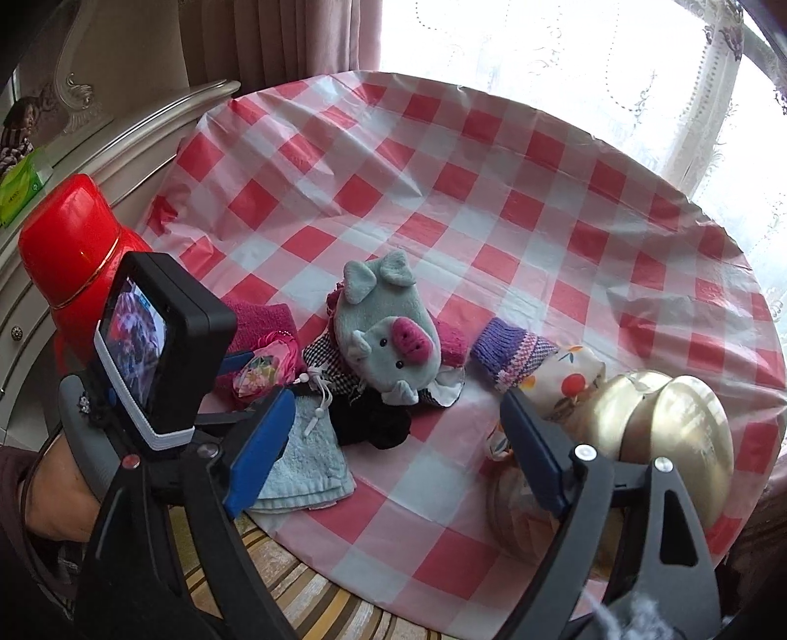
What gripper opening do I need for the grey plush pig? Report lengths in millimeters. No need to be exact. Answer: 75mm
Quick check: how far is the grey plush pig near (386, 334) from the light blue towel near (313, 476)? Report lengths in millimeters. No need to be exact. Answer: 129mm
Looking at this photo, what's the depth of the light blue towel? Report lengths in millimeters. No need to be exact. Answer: 205mm
